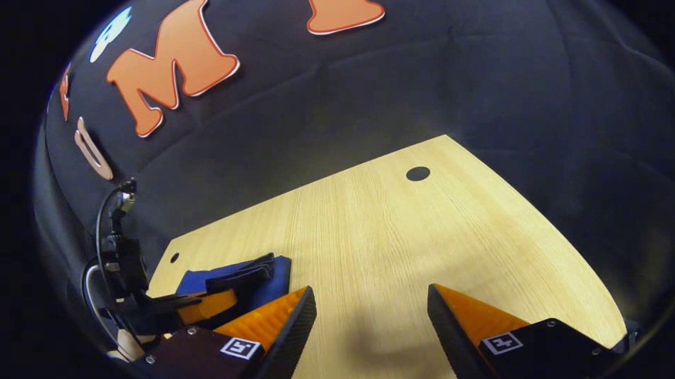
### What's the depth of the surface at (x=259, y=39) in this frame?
34.5 cm

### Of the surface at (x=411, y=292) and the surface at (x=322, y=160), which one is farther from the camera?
The surface at (x=322, y=160)

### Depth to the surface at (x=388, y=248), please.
33.2 cm

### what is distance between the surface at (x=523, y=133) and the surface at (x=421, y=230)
42.8 cm

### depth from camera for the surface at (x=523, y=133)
42.3 cm

